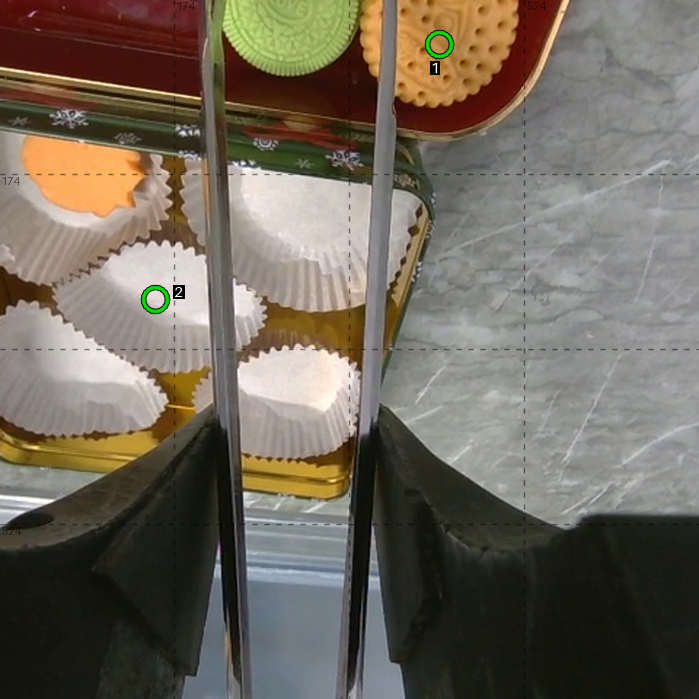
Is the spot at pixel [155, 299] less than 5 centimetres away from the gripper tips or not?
No.
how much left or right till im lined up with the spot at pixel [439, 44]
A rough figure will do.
Right by 4 centimetres.
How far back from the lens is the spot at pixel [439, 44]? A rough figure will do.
18 centimetres.
